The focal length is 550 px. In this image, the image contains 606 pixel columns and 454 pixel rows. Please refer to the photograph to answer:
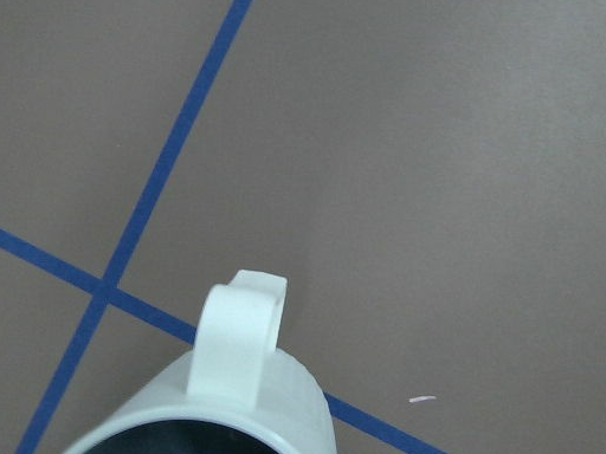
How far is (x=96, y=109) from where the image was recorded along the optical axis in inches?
12.59

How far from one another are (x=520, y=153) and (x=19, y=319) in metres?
0.304

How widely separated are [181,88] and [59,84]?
72 millimetres

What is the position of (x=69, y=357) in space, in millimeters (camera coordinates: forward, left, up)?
(312, 135, -75)

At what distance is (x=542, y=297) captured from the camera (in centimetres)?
31.2

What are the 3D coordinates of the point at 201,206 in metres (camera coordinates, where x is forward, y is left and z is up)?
(0.316, 0.059, 0.012)

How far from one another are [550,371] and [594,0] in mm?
216

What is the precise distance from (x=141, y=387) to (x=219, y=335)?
197 millimetres

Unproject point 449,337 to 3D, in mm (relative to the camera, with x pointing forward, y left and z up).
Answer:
(311, -83, -63)

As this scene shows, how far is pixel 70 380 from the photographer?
1.023ft

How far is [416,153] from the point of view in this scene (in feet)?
1.039

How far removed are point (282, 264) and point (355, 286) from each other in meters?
0.044

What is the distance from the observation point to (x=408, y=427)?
0.309 m

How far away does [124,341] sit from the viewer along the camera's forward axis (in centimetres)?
31.2

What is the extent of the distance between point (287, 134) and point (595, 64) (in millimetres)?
183

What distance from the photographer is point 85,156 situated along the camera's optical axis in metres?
0.318

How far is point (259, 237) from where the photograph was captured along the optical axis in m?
0.315

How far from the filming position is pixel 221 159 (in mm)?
318
